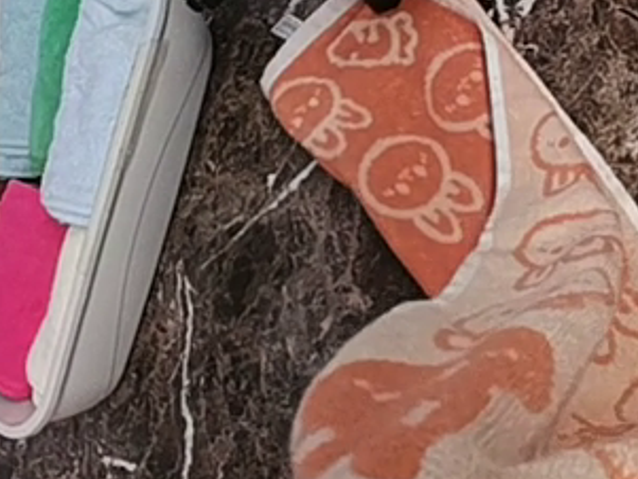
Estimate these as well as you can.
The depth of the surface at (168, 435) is 0.476 m.
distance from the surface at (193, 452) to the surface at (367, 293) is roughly 0.167 m
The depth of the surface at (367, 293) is 0.400 m.
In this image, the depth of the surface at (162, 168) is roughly 0.465 m.
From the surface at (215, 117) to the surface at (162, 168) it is 0.054 m.
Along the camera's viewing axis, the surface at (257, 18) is 0.479 m out.
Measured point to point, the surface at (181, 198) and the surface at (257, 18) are 0.135 m apart.
